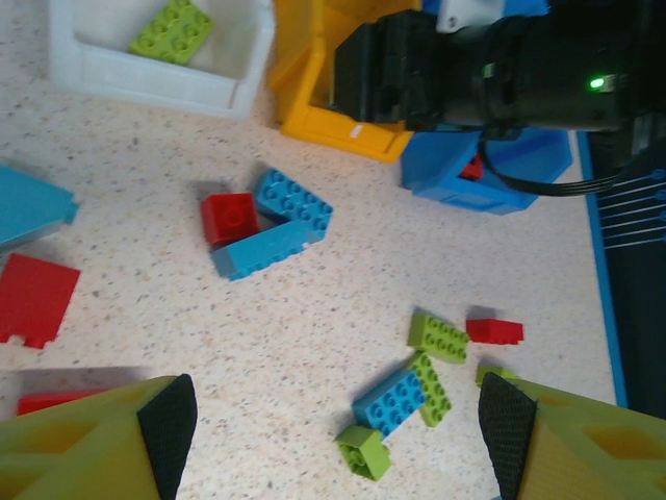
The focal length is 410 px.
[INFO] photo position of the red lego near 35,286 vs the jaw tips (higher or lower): Higher
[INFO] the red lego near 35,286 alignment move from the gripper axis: 15.2 centimetres to the left, 3.5 centimetres down
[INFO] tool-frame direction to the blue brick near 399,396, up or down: Down
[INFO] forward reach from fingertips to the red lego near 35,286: 10.0 centimetres
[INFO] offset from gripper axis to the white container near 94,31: 16.6 centimetres to the left, 8.1 centimetres up
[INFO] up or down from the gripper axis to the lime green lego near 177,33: Up
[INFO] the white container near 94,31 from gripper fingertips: 29.9 centimetres
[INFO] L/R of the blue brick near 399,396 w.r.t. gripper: Right
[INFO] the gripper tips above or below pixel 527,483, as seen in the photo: Above
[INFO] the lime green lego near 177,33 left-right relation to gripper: Left
